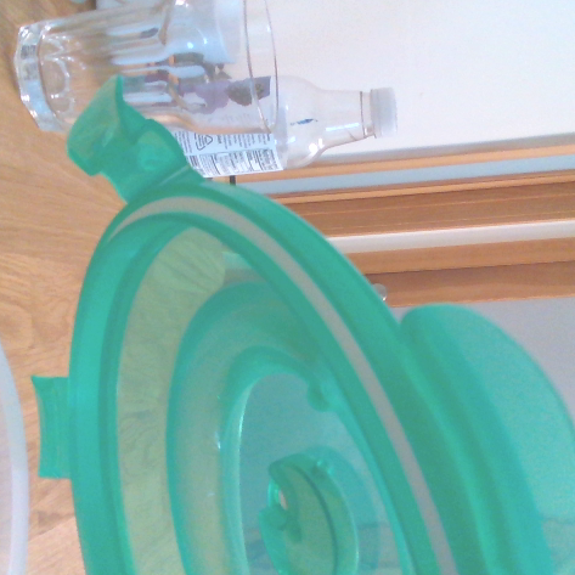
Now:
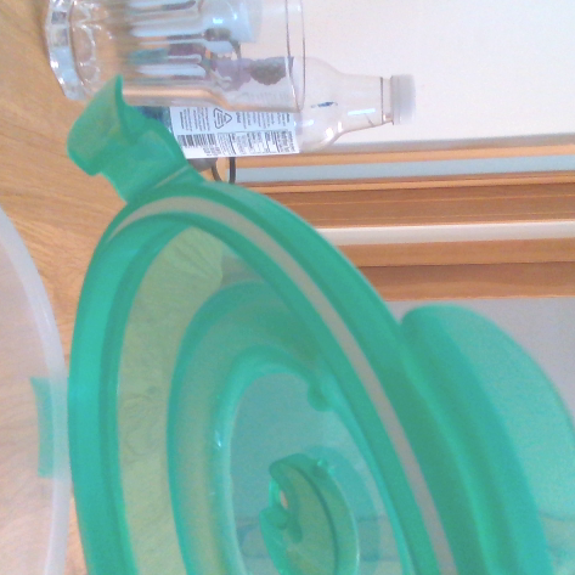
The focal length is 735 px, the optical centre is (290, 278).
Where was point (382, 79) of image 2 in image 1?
[362, 93]
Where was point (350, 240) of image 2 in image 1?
[368, 247]
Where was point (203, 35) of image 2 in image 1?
[170, 62]
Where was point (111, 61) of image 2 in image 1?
[80, 91]
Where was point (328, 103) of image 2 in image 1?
[308, 120]
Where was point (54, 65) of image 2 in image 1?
[25, 98]
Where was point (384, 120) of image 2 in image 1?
[366, 134]
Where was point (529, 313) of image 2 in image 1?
[553, 313]
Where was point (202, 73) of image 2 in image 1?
[168, 99]
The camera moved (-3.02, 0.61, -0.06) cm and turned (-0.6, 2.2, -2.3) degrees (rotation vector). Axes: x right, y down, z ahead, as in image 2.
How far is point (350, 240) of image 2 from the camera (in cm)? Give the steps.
In image 1: (368, 247)
Lens distortion: small
With the camera's turn undone = (368, 247) rotated by (0.6, -2.2, 2.3) degrees = (341, 242)
Disparity in x = 341 - 350 = -9 px, too small to triangulate
Estimated depth ~ 217.2 cm
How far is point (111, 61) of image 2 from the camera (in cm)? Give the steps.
In image 1: (80, 91)
Lens distortion: small
With the camera's turn undone = (80, 91) rotated by (0.6, -2.2, 2.3) degrees = (56, 72)
Disparity in x = 56 - 111 = -55 px
Pixels from centre = 56 - 290 = -234 px
Depth = (focal length * move right - pixels from centre * move ahead) / disparity = (735 * (-3.02) - (-234) * (-0.06)) / (-55) = (-2219.7 - 14.04) / (-55) = -2233.74 / (-55) = 40.6 cm
